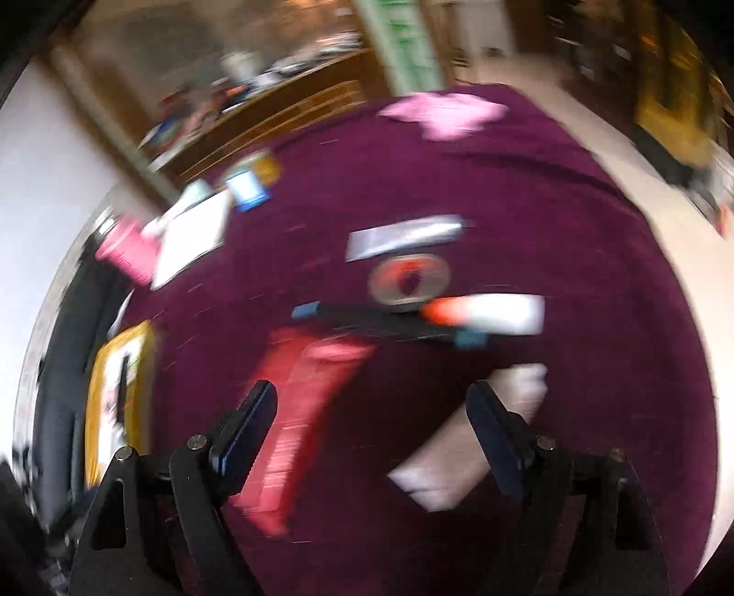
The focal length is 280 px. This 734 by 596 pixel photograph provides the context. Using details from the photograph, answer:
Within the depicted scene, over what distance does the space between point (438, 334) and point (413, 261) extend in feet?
0.225

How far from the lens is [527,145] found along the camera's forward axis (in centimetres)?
26.7

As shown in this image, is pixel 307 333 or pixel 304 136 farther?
pixel 304 136

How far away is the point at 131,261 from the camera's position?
39.6 cm

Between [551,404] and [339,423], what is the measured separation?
0.149 metres

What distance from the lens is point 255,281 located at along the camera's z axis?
31.2 centimetres

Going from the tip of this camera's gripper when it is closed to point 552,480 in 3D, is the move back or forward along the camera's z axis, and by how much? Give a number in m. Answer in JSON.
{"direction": "back", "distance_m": 0.075}

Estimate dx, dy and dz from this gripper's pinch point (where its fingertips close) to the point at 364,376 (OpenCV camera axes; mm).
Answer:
(-4, 13, 77)

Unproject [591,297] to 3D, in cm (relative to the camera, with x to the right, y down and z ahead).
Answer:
(17.0, -1.0, 16.6)

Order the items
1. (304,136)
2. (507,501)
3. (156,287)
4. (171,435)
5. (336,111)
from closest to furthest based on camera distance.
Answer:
(507,501) → (171,435) → (156,287) → (304,136) → (336,111)

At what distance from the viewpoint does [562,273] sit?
0.185 m

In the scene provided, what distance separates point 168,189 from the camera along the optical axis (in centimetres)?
133.0

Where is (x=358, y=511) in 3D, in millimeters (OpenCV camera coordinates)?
(-6, 136, 156)

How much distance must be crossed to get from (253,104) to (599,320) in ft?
4.078

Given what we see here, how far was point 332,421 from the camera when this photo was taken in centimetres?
19.6

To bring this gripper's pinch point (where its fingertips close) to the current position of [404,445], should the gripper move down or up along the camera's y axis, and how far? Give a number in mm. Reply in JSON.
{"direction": "down", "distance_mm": 53}

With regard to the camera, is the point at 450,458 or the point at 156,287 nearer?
the point at 450,458

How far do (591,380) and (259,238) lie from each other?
0.394 m

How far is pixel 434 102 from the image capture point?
33.5 centimetres

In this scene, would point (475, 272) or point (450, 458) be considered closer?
point (450, 458)

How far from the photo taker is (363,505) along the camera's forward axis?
157 millimetres

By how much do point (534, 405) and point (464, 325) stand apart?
0.242ft

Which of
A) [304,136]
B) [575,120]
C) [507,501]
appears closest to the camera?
[507,501]

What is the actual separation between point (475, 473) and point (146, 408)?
0.377 meters

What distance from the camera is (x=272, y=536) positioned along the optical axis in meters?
0.160

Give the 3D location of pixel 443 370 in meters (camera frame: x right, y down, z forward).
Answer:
(0.052, 0.041, 0.187)

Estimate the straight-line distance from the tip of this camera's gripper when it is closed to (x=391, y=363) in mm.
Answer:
76
